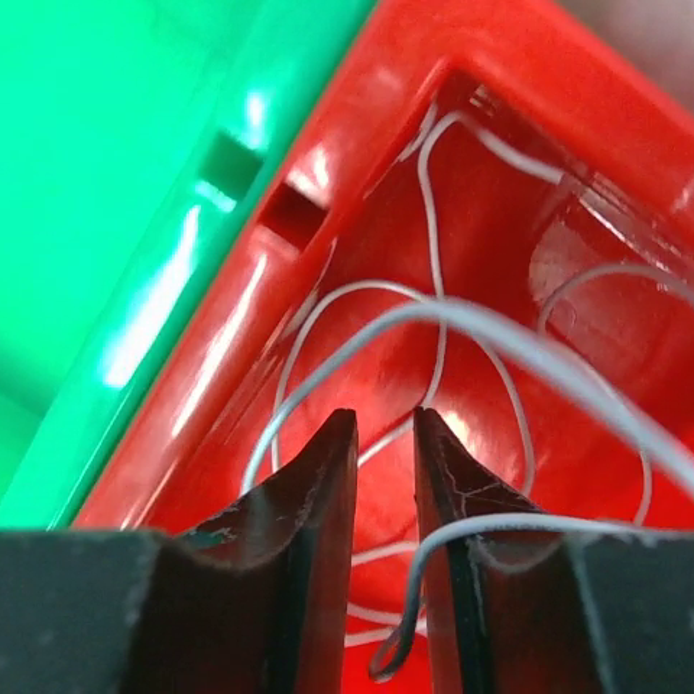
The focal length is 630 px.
Input: If the image is split into two equal columns numbered 0 and 1 from the left, which holds the red tray at (496, 58), column 1 or column 0?
[A] column 0
[B] column 1
Output: B
Input: If the photo were rotated 180 degrees, which side would the red tray at (496, 58) end up on, left or right?
[A] left
[B] right
Output: A
